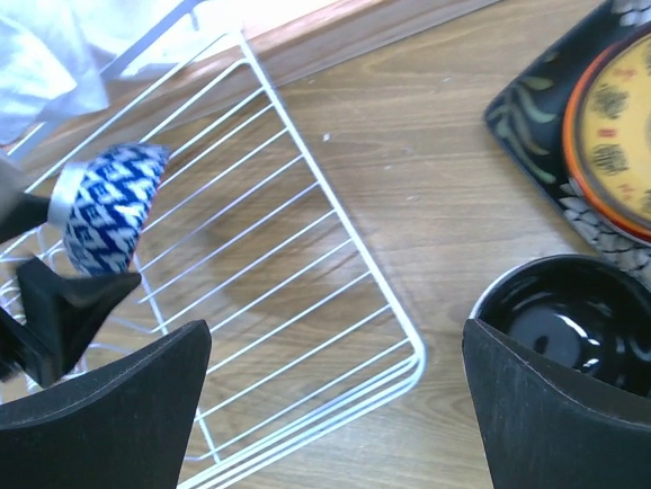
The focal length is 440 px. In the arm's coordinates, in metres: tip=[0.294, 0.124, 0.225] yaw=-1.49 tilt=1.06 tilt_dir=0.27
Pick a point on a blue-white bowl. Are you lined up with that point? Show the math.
Blue-white bowl: at (103, 197)
Spot straight below the gripper: (430, 337)
Offset right in the picture: about -0.174 m
Offset up in the picture: about 0.085 m
Picture right, in the arm's axes = (cos(yaw), sin(yaw)) = (cos(-1.49), sin(-1.49)) = (0.081, -0.997)
Picture up, in the arm's axes = (-sin(yaw), cos(yaw)) = (0.997, 0.081)
Move = offset right * picture right + offset up * picture up = -0.174 * (0.081, -0.997) + 0.085 * (0.997, 0.081) = (0.071, 0.180) m
New position = tip + move = (0.294, 0.124) + (0.071, 0.180) = (0.365, 0.304) m
Distance to move = sqrt(0.071^2 + 0.180^2) = 0.193 m
Lined up (within 0.02 m)? 0.193 >= 0.02, so no
